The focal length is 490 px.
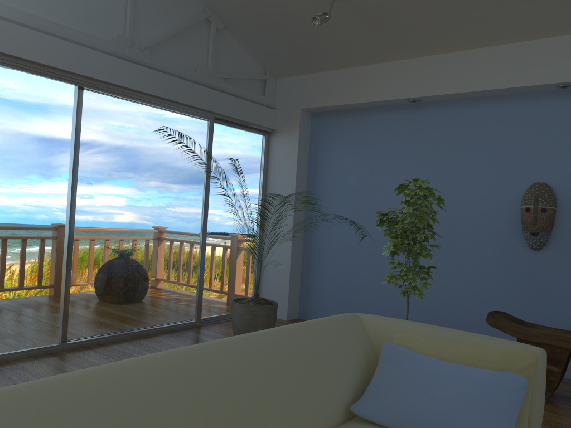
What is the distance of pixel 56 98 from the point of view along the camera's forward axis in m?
3.48

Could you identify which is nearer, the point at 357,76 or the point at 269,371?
the point at 269,371

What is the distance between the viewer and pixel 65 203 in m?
3.57

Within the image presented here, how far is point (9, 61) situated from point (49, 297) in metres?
1.62

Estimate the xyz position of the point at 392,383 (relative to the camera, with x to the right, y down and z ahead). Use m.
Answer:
(0.40, 0.64, 1.86)

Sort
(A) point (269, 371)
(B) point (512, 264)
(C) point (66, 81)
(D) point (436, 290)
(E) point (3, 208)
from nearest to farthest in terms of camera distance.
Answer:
(A) point (269, 371), (E) point (3, 208), (C) point (66, 81), (B) point (512, 264), (D) point (436, 290)

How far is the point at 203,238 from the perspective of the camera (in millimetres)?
4626

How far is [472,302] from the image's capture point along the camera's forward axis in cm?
418

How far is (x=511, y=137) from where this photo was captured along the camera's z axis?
4.04 m

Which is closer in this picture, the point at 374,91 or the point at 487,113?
the point at 487,113

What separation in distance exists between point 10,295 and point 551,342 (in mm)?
3530

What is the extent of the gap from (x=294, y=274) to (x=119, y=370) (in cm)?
391

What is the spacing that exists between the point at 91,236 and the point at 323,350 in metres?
2.48

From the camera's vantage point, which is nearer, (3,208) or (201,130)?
(3,208)

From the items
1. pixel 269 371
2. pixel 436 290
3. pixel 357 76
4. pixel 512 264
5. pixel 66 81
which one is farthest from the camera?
pixel 357 76

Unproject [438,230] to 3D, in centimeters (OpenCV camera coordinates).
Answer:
(135, 15, 438)

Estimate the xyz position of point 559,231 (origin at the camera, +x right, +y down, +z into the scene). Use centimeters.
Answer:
(210, 14, 380)

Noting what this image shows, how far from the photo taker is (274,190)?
5294 millimetres

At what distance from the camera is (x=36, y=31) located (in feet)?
10.8

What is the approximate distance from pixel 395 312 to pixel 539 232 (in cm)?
145

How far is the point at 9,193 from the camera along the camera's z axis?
3261mm

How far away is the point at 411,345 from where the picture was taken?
1.99 metres

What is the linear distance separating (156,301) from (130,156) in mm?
1252
